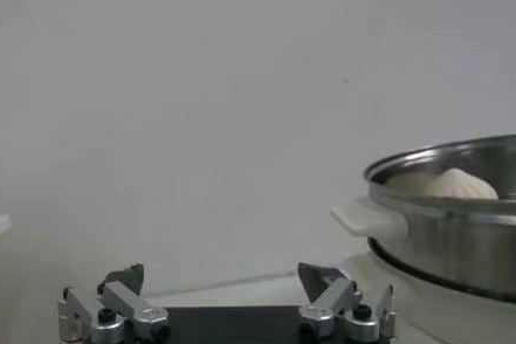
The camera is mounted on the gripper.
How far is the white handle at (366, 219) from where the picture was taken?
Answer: Approx. 13 inches
